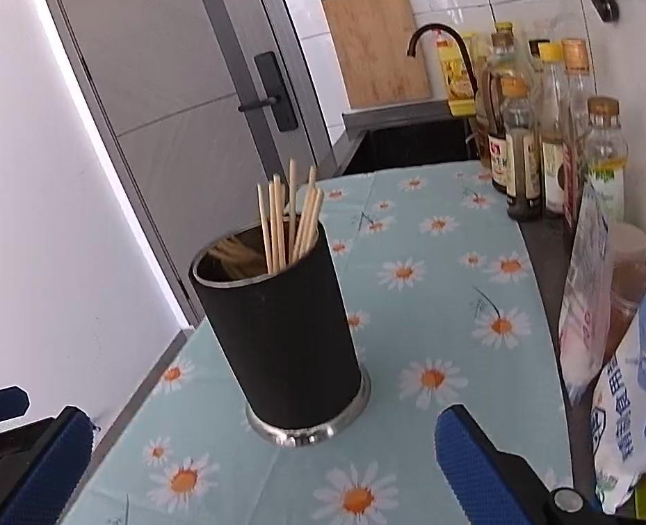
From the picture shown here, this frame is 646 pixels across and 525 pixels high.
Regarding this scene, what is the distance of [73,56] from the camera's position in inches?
54.38

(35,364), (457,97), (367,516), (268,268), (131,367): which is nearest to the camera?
(367,516)

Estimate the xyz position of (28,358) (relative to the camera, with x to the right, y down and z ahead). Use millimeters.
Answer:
(-1054, 336, 1248)

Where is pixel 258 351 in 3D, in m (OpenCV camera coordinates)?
(-0.046, 0.064, 0.302)

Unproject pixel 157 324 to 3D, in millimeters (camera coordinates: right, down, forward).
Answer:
(-784, 289, 1911)

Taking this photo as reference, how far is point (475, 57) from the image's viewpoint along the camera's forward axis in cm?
103.5

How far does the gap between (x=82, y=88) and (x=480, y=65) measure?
1.541 m

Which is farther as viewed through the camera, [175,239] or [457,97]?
[175,239]

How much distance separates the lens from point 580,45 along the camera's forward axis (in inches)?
13.63

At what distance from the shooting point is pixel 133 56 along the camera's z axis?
1366mm

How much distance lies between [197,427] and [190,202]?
55.75 inches

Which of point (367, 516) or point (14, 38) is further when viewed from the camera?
point (14, 38)

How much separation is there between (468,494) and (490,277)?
42.6cm

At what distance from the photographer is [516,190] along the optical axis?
553mm

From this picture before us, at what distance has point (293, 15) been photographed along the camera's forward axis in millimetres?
1172

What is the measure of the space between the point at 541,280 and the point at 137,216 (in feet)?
5.595

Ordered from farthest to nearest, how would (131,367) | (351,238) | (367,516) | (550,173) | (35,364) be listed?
(131,367) → (35,364) → (351,238) → (550,173) → (367,516)

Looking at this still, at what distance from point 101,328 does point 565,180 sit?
5.601 feet

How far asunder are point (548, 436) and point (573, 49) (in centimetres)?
37.3

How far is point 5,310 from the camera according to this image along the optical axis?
1181 mm

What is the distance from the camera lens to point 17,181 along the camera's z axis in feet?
4.085

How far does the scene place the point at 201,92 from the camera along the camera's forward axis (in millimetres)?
1406
